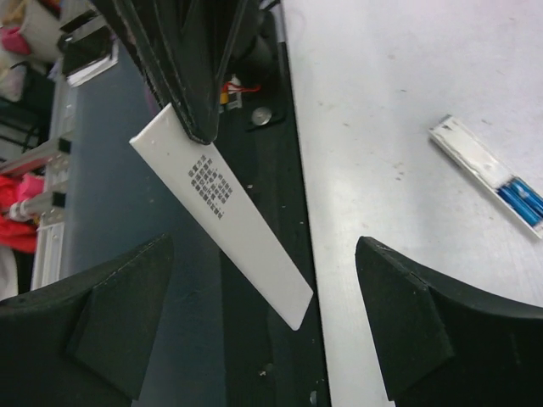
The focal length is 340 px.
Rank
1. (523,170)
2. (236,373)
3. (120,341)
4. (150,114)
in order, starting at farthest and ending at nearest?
(150,114) > (236,373) > (523,170) > (120,341)

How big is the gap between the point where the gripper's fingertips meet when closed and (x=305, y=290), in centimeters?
7.9

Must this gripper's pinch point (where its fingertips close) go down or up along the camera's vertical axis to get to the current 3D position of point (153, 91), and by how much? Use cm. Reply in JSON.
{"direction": "up", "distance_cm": 6.1}

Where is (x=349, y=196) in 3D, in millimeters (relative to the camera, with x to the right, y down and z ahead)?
(98, -7, 411)

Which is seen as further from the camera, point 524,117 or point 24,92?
point 24,92

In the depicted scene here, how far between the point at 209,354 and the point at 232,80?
401 mm

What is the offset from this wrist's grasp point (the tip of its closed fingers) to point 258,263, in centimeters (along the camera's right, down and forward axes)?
(-0.3, 1.3, 2.3)

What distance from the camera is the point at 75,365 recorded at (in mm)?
76

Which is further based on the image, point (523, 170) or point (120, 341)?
point (523, 170)

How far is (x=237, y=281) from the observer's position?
0.454m

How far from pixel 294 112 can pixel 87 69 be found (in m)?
0.530

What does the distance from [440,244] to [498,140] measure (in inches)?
4.99

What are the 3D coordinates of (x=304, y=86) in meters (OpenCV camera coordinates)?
(0.049, -0.166, 0.480)

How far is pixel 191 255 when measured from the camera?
0.503 meters

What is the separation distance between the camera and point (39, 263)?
0.665 meters

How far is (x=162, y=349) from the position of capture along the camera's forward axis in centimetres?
48.7

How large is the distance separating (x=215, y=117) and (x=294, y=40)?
432mm

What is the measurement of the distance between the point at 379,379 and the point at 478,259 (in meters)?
0.161

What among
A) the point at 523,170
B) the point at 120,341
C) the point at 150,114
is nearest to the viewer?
the point at 120,341

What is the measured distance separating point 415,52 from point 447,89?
0.220 ft

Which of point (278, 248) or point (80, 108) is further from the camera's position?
point (80, 108)

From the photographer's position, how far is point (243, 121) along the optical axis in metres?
0.510

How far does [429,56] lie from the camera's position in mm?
406

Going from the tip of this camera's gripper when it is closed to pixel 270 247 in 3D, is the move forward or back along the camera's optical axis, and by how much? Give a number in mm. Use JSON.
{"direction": "forward", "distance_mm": 32}

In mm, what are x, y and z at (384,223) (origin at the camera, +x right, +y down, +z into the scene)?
(133, 24, 384)

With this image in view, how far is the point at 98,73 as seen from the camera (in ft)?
2.400

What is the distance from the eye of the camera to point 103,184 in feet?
2.094
